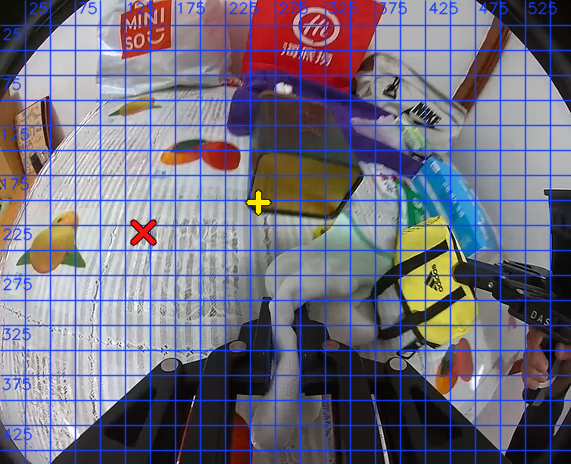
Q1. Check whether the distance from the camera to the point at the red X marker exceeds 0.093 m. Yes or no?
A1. Yes

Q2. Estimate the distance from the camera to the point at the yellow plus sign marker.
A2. 0.169 m

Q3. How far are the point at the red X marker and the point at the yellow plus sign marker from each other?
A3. 0.093 m

